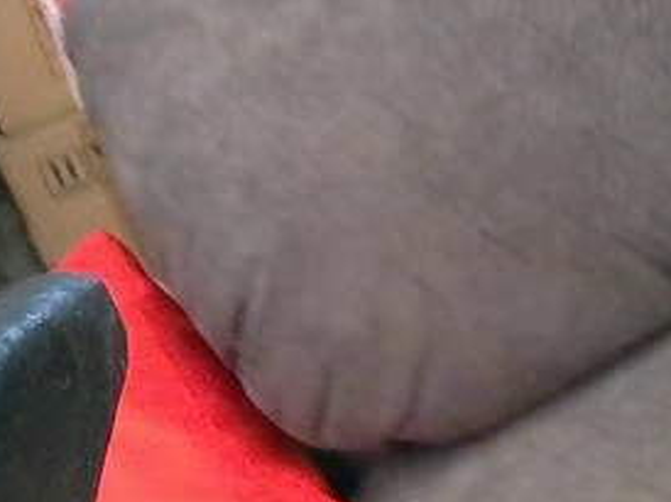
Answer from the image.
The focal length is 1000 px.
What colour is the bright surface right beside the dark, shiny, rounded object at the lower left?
Red
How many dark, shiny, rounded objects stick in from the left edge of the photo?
Just one
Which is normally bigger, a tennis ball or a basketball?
A basketball is normally bigger than a tennis ball.
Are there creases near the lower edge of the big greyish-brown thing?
Yes
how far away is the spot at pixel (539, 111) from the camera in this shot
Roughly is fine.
324 mm from the camera.
